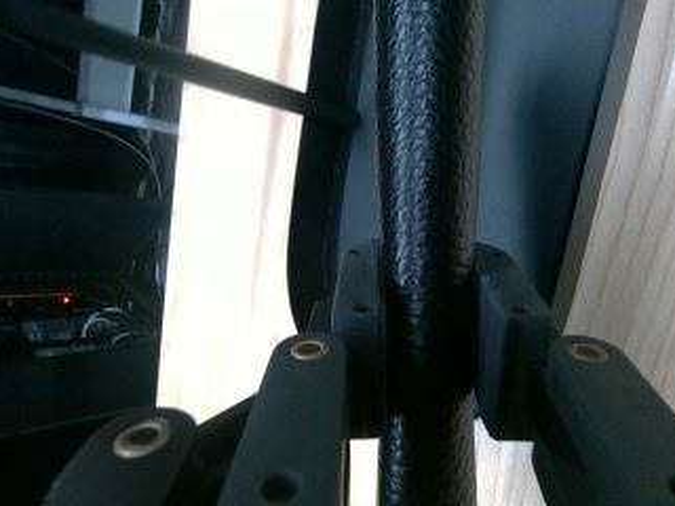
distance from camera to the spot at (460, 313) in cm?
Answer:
9.1 cm
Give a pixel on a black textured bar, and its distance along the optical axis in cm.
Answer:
(427, 159), 8.7 cm
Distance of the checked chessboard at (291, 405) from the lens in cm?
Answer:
No checked chessboard in this image
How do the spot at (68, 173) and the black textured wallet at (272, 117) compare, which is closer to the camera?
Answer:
No black textured wallet visible
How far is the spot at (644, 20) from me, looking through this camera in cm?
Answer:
16.4 cm
